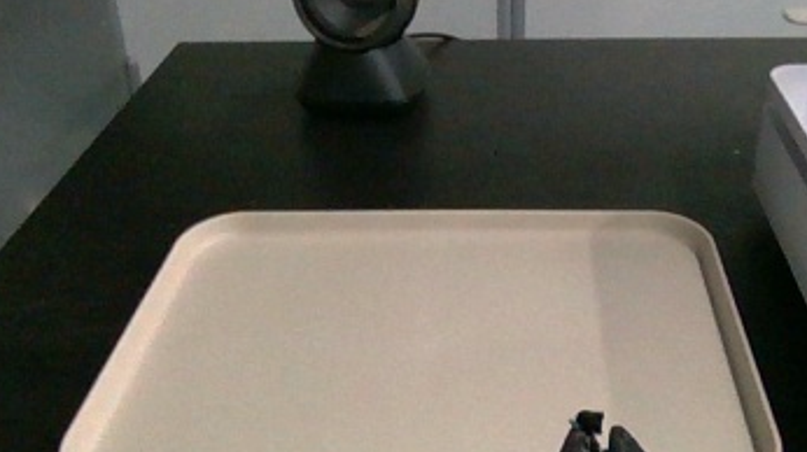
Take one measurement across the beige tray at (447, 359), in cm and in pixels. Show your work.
Real size ≈ 30.3 cm
Opposite edges: (110, 359), (752, 359)
Apparent size = 752 − 110 = 642 px
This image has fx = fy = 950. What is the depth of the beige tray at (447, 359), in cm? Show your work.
Depth = focal length × real size ÷ apparent size = 950 × 30.3 ÷ 642 = 44.8 cm
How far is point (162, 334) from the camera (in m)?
0.477
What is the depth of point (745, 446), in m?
0.404
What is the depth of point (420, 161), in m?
0.640
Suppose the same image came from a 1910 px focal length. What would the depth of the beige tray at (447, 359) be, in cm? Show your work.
Depth = focal length × real size ÷ apparent size = 1910 × 30.3 ÷ 642 = 90.1 cm
